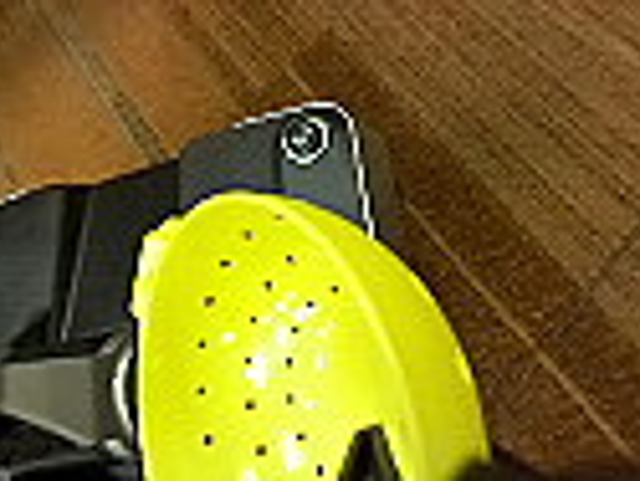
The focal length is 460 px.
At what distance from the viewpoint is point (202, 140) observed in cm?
59.0

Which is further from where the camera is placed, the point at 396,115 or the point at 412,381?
the point at 396,115

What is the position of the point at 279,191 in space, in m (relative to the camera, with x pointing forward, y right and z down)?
(0.521, -0.045, -0.055)

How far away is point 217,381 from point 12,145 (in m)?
1.151

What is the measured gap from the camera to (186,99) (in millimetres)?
956

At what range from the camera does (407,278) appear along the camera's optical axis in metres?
0.161

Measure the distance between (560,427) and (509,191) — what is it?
35.2 cm

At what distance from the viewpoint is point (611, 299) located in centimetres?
63.8

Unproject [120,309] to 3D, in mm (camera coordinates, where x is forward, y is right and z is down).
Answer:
(583, -244, 85)

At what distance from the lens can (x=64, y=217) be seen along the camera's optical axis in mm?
630

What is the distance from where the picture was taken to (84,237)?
0.634 m

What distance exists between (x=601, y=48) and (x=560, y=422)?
22.63 inches

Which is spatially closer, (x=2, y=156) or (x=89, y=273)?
(x=89, y=273)

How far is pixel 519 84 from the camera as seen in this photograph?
0.732 meters

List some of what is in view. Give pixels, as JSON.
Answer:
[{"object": "yellow-green bowl", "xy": [304, 350]}]

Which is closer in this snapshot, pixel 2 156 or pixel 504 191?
pixel 504 191

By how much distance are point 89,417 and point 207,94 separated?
735mm

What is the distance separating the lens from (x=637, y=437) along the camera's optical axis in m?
0.602
